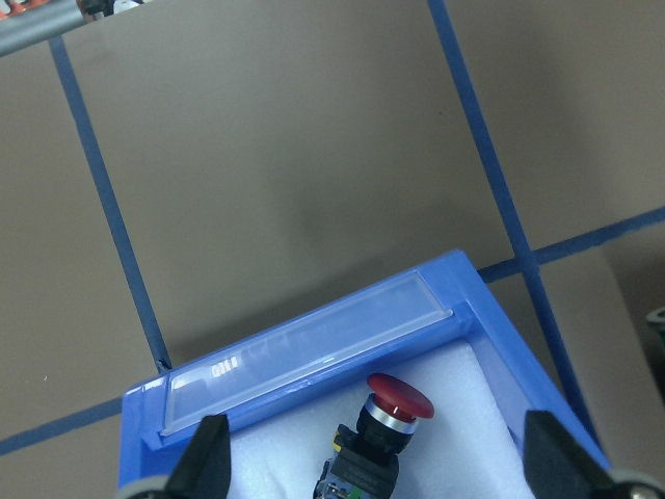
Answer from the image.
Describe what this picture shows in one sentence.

Two dark gripper fingers are over a blue plastic bin holding a black part with a red mushroom-shaped cap, on a tan surface with dark blue lines.

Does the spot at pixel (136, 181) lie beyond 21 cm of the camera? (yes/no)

yes

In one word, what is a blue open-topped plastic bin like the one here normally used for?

Storage

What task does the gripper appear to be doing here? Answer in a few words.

Reaching into a bin for an item

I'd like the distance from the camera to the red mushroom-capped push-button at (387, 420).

24.7 cm

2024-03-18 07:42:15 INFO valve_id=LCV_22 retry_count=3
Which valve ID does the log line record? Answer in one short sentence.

The valve ID is LCV_22.

